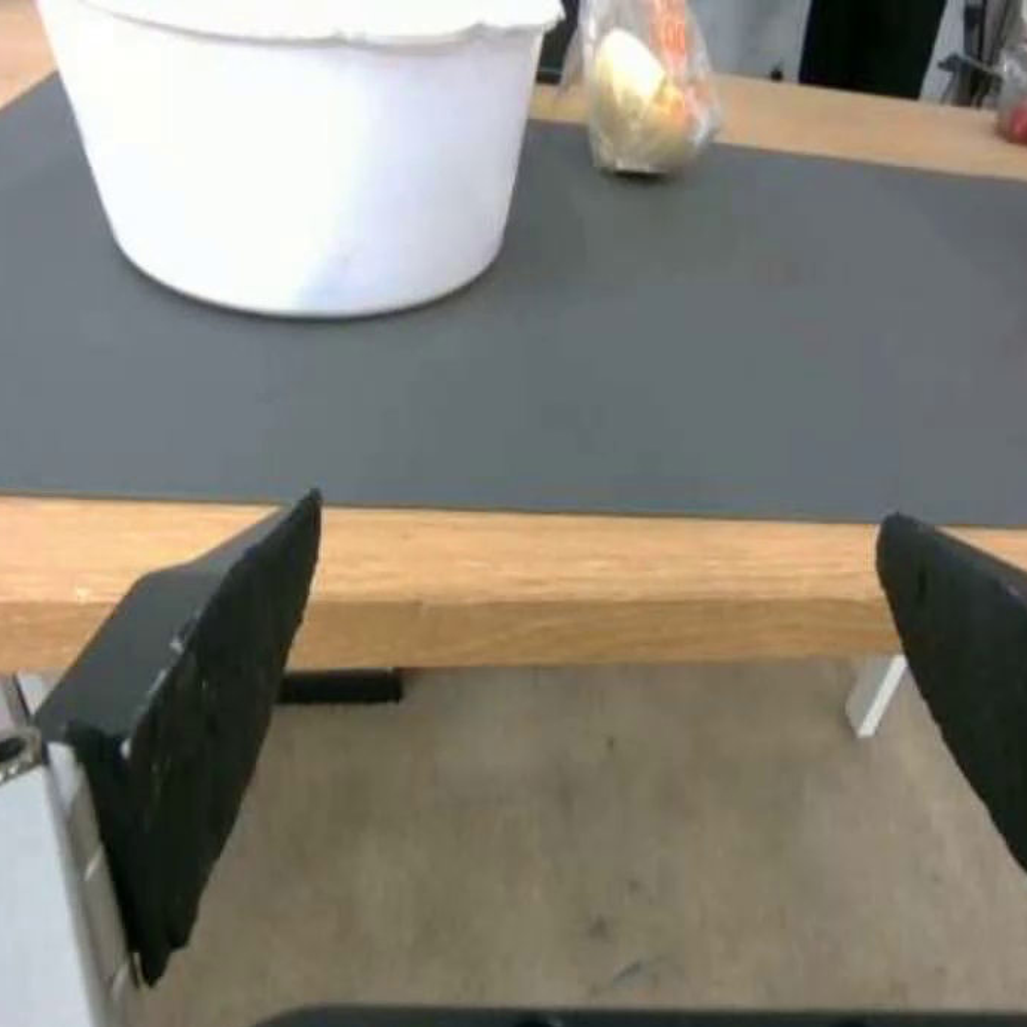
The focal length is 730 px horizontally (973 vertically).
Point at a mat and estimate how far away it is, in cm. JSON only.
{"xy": [661, 346], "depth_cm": 33.6}
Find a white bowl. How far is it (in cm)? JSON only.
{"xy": [304, 149], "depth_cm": 25.9}
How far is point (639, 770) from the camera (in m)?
1.192
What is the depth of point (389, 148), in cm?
27.0
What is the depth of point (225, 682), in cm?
9.6
